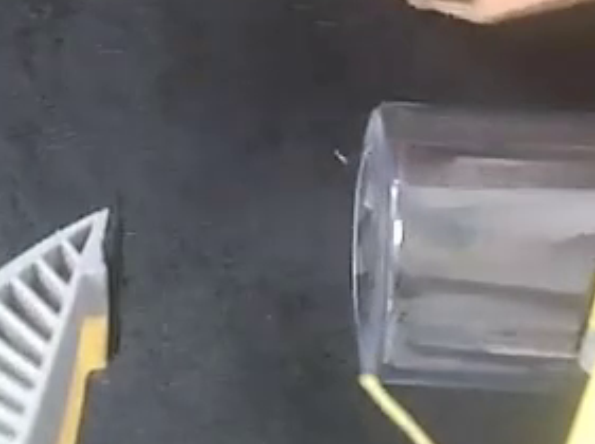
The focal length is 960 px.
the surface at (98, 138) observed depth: 16.5 centimeters
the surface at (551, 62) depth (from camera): 16.4 centimeters
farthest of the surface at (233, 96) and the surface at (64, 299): the surface at (233, 96)
